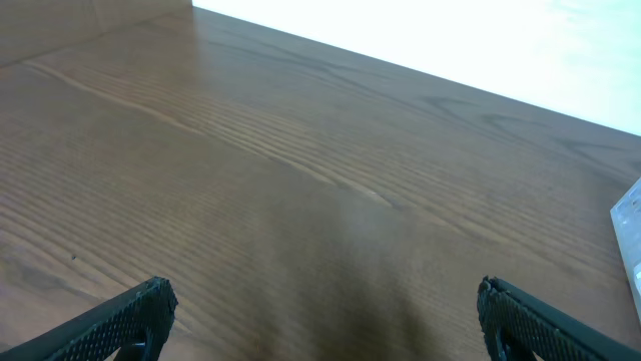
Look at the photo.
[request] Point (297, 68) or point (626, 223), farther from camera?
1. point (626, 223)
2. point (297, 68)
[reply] 2. point (297, 68)
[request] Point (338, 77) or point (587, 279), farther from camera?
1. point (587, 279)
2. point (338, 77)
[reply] 2. point (338, 77)
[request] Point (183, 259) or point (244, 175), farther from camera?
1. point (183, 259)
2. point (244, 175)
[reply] 2. point (244, 175)
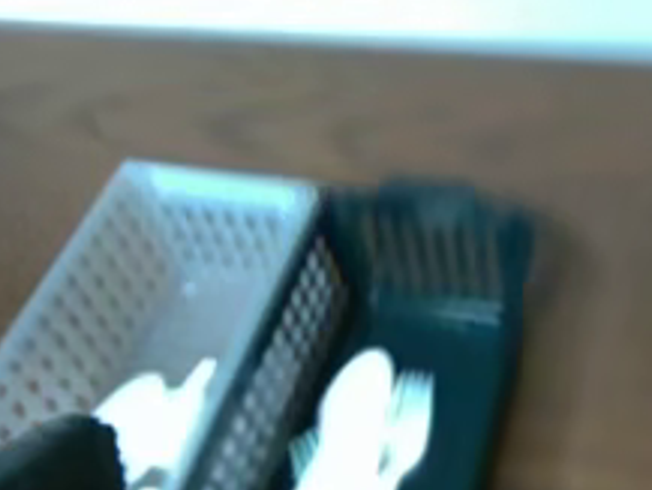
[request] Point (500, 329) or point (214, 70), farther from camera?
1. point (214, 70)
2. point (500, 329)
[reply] 1. point (214, 70)
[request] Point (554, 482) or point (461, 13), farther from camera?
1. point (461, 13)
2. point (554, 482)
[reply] 1. point (461, 13)
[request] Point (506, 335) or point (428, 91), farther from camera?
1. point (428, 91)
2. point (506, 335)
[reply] 1. point (428, 91)
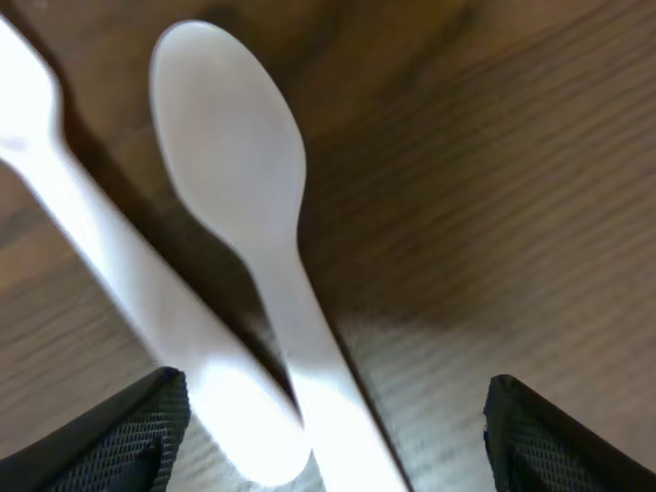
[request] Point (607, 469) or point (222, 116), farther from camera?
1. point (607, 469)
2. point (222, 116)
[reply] 2. point (222, 116)
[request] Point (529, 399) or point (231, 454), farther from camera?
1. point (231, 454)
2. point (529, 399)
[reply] 1. point (231, 454)
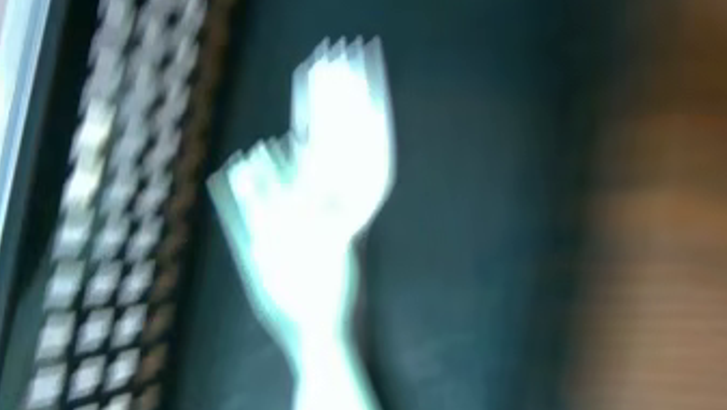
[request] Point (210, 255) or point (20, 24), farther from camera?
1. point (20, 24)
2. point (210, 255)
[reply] 2. point (210, 255)
